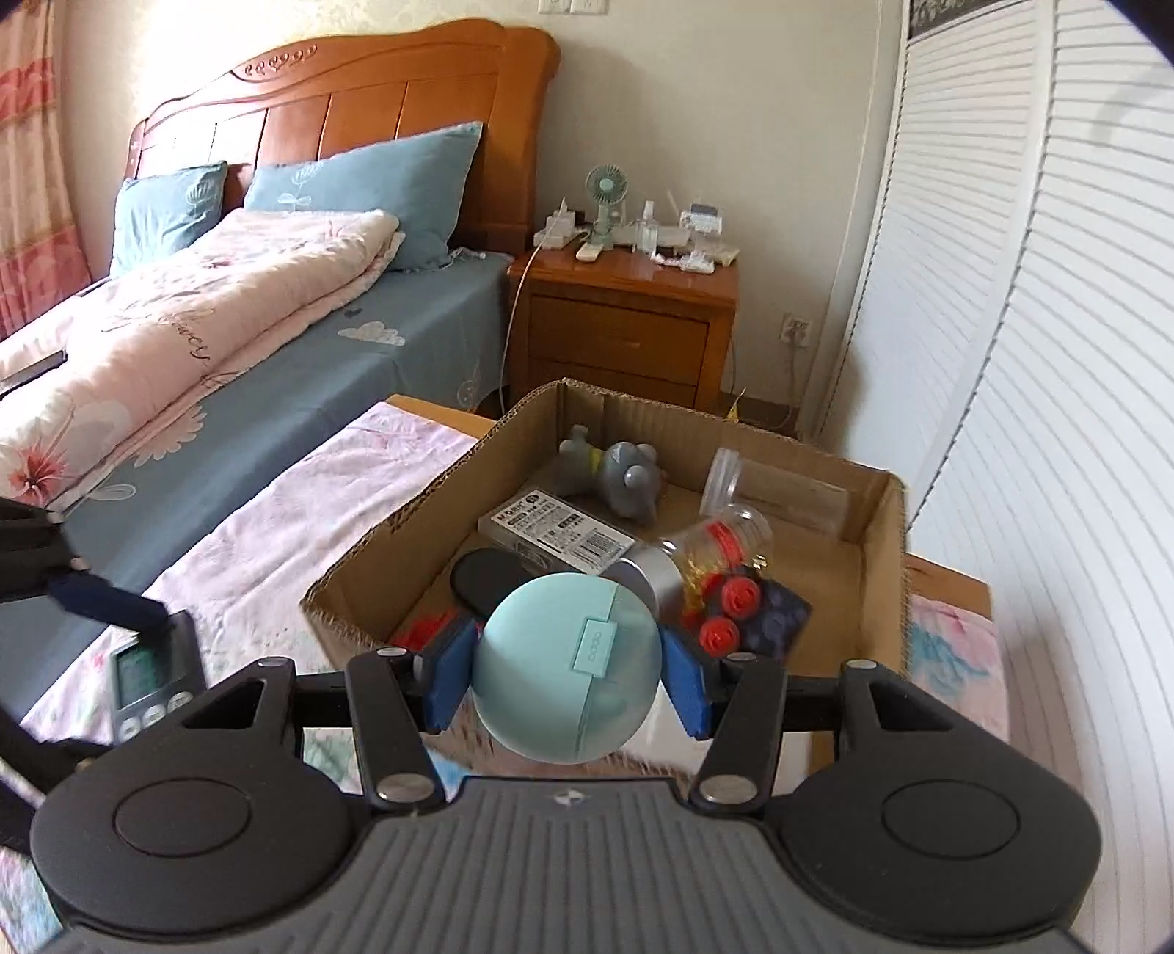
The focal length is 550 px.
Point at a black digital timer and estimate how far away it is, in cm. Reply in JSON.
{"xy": [156, 674], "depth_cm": 16.1}
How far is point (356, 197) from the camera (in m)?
1.032
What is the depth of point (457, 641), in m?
0.120
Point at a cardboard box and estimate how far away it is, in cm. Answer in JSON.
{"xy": [393, 577], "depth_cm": 27.0}
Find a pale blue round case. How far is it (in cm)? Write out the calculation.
Location: (569, 654)
Endpoints: (479, 644), (655, 692)
Size in the image = √((655 − 479)² + (692 − 644)²) = 182 px
Actual size ≈ 4.4 cm
Distance = focal length × actual size ÷ size in the image = 550 × 4.4 ÷ 182 = 13.3 cm
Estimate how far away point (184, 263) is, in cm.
83.6
